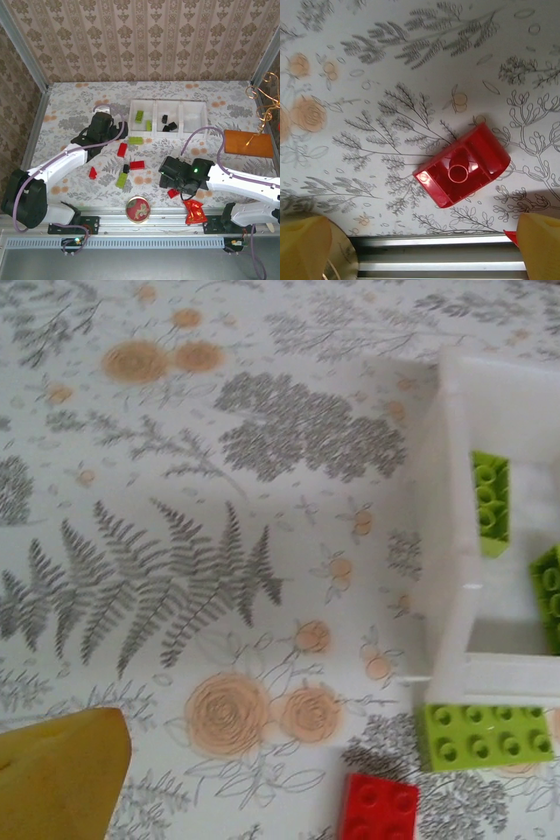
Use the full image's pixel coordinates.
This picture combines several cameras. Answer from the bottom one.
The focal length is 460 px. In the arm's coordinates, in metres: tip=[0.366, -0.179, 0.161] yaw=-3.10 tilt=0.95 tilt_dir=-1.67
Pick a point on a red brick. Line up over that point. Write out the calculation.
Red brick: pixel (379, 808)
Going straight down, the gripper lands at: (297, 766)
Offset right in the picture: about 0.035 m
Offset up in the picture: about -0.017 m
Picture right, in the arm's axes = (cos(yaw), sin(yaw)) = (cos(-3.10), sin(-3.10)) = (-0.999, -0.042)
Picture up, in the arm's axes = (-sin(yaw), cos(yaw)) = (0.042, -0.999)
Move = offset right * picture right + offset up * picture up = 0.035 * (-0.999, -0.042) + (-0.017) * (0.042, -0.999) = (-0.036, 0.016) m
Goal = tip + move = (0.366, -0.179) + (-0.036, 0.016) = (0.330, -0.163) m
Distance to move = sqrt((-0.036)^2 + 0.016^2) = 0.039 m
Lined up before moving (within 0.02 m)? 0.039 >= 0.02, so no
